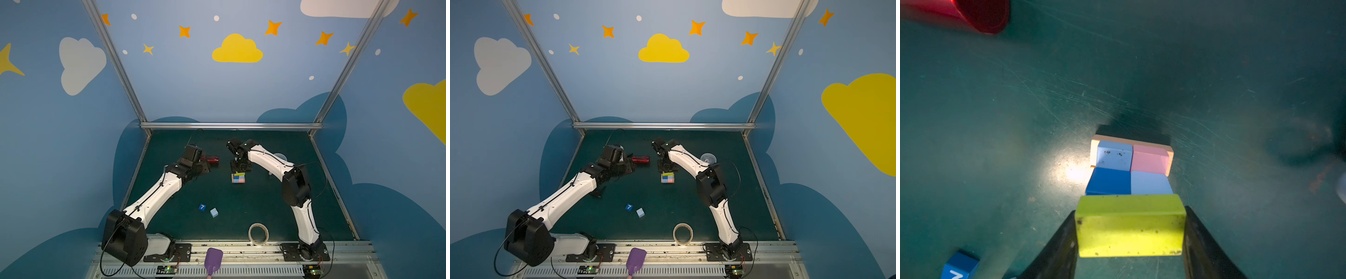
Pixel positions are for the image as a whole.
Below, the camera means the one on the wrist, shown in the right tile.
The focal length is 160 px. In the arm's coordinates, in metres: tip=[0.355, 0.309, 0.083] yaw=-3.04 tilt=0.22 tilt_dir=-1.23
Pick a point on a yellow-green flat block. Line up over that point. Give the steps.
Yellow-green flat block: at (1130, 227)
Where the gripper would land: (1122, 217)
Gap right in the image ~ 0.005 m
Gap up in the image ~ 0.003 m
Image right, in the arm's axes = (cos(yaw), sin(yaw)) = (cos(-3.04), sin(-3.04)) = (-0.995, -0.101)
Image up, in the arm's axes = (-sin(yaw), cos(yaw)) = (0.101, -0.995)
Move = gap right * image right + gap up * image up = 0.005 * (-0.995, -0.101) + 0.003 * (0.101, -0.995) = (-0.005, -0.003) m
New position = tip + move = (0.355, 0.309) + (-0.005, -0.003) = (0.350, 0.306) m
Distance to move = sqrt((-0.005)**2 + (-0.003)**2) = 0.006 m
Lined up before moving (within 0.02 m)? 0.006 < 0.02, so yes
